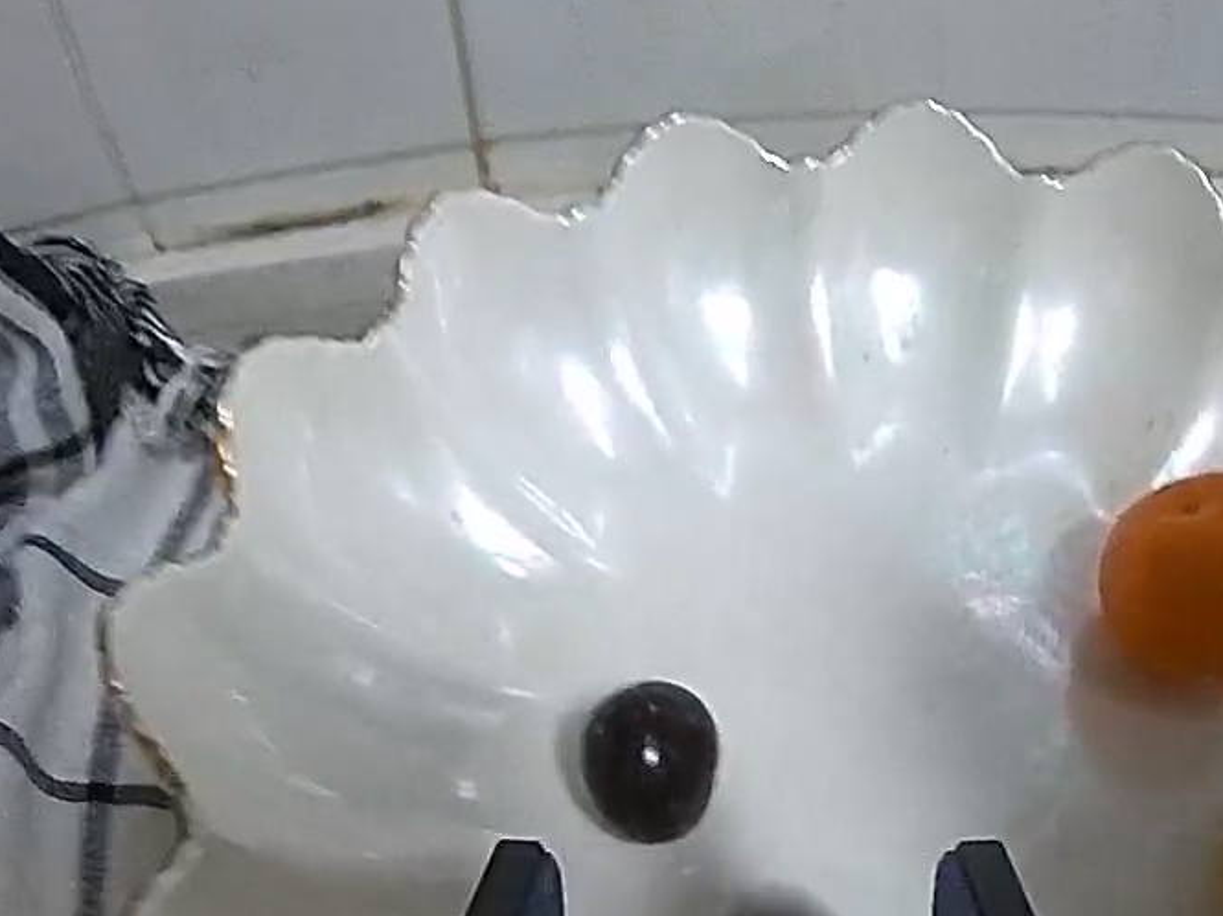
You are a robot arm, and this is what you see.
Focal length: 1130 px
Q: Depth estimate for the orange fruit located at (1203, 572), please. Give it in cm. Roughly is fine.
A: 21 centimeters.
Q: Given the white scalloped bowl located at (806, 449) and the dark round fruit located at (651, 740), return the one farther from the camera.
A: The white scalloped bowl.
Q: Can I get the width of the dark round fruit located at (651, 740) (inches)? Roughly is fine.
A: 1 inch.
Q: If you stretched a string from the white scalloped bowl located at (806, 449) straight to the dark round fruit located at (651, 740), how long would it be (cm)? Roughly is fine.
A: 10 centimeters.
